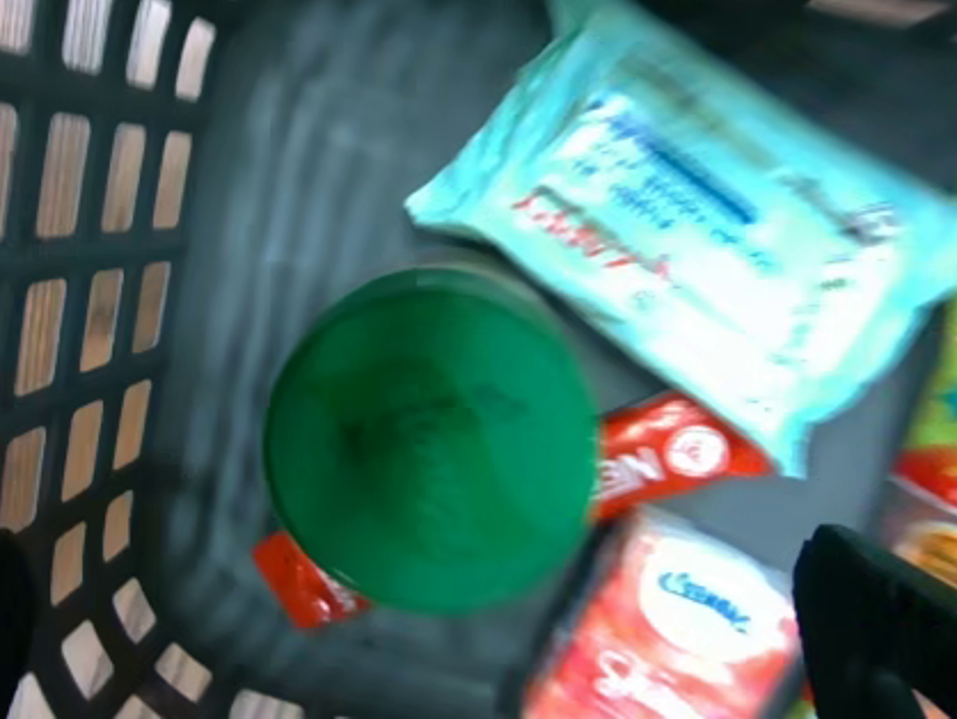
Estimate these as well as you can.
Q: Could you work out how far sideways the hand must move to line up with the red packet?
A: 77 mm right
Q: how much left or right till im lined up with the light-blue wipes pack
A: 71 mm right
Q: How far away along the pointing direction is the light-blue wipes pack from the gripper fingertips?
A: 105 mm
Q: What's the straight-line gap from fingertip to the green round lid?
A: 47 mm
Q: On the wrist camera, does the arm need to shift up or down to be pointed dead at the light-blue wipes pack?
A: up
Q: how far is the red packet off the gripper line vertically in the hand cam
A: 95 mm down
